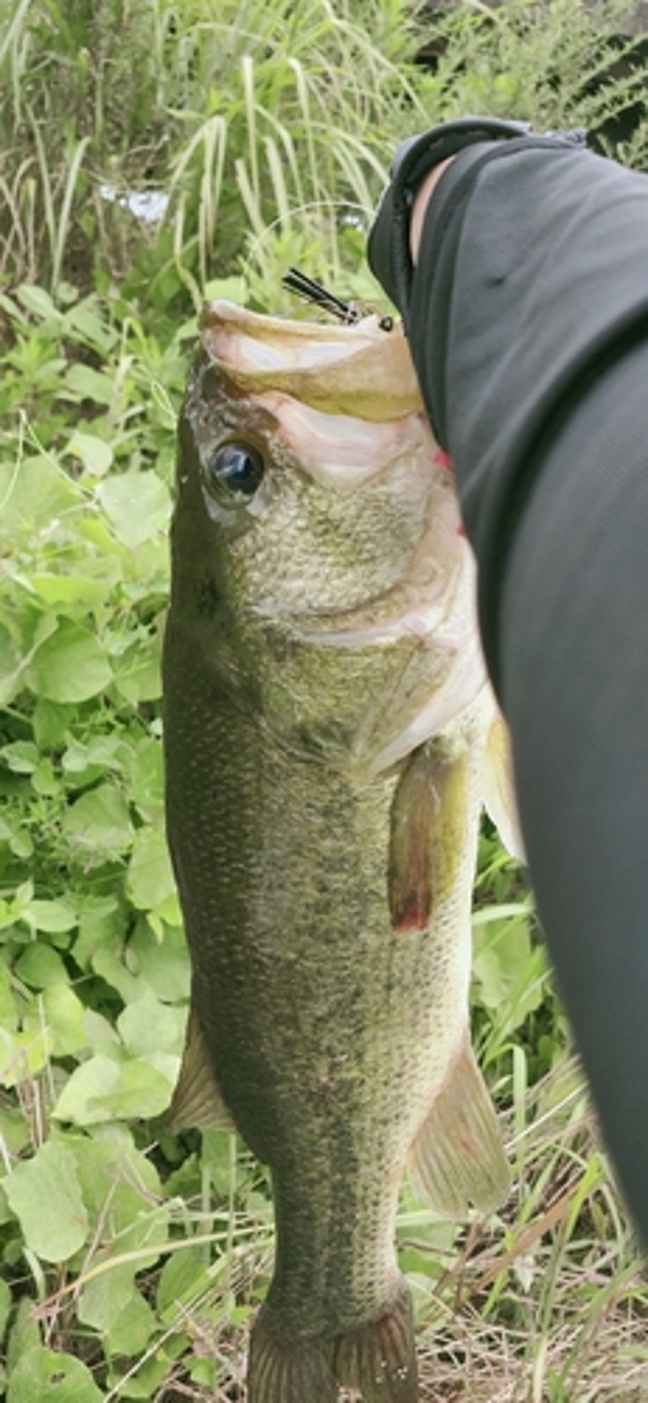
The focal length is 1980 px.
**Question:** Find the depth of pixel <492, 972>. Use meters. Digits only.
**Answer:** 1.180

**Question:** From where this photo was taken, how far away is pixel <290, 947>? Use meters. Digits only.
**Answer:** 0.839

**Question:** What's the camera's distance to pixel <284, 812>? Use meters. Digits only.
**Answer:** 0.815

